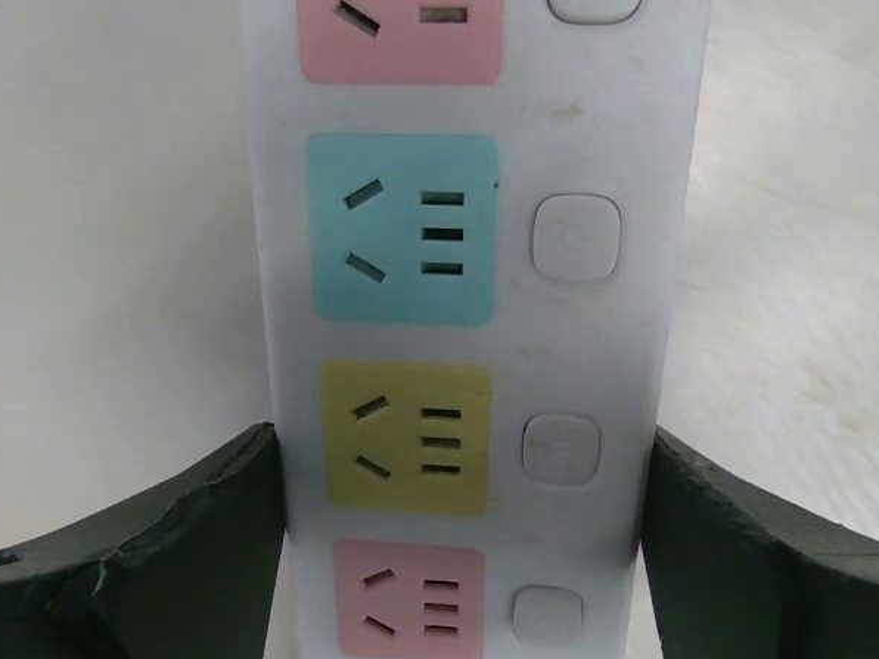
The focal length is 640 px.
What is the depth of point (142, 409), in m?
0.180
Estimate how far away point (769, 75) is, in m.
0.143
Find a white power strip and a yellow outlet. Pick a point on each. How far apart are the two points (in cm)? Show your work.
White power strip: at (474, 124), depth ~ 11.2 cm
Yellow outlet: at (404, 409), depth ~ 13.1 cm
Gap in the image plane ~ 5.3 cm
Depth gap = 13.1 - 11.2 = 1.9 cm
Distance = sqrt(gap in the image plane**2 + depth gap**2) = sqrt(5.3**2 + 1.9**2) = 5.6 cm
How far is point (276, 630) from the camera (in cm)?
18.7
